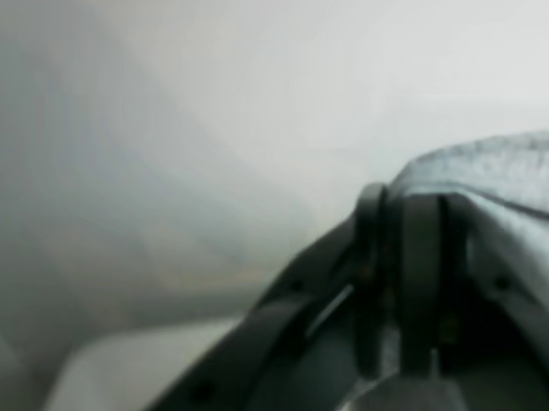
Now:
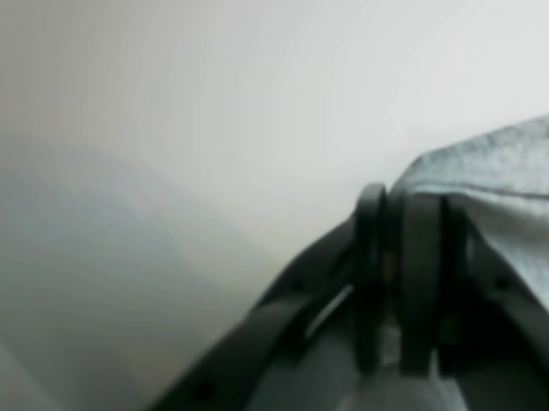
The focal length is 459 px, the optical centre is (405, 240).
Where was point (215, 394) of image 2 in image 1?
on the gripper
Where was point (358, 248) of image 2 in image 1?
on the gripper
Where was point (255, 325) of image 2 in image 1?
on the gripper
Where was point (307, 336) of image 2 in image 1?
on the gripper
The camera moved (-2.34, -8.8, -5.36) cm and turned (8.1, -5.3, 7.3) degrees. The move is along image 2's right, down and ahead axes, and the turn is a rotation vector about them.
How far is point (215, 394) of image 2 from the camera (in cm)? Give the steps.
Match in image 1: it moves with the camera, so can't triangulate
Depth by eye ≈ 6.1 cm
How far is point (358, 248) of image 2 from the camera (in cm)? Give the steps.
Match in image 1: it moves with the camera, so can't triangulate
Depth by eye ≈ 9.7 cm
